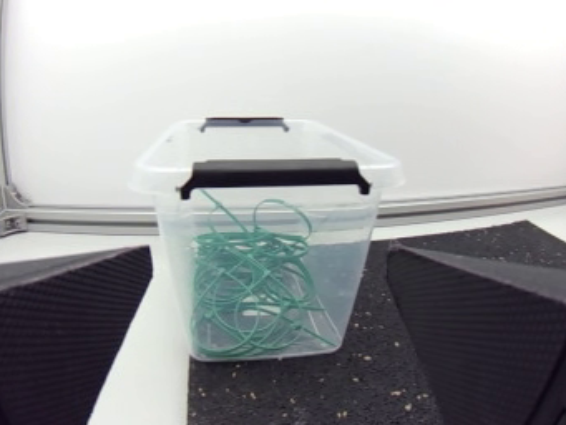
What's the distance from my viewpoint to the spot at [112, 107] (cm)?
55.2

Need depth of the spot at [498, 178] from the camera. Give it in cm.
73.4

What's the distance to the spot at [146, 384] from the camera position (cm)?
28.1

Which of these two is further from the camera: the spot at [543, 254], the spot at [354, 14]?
spot at [354, 14]

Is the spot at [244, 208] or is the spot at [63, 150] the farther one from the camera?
spot at [63, 150]

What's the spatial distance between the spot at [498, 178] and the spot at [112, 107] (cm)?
78.6

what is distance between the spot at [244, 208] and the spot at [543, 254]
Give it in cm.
50.3

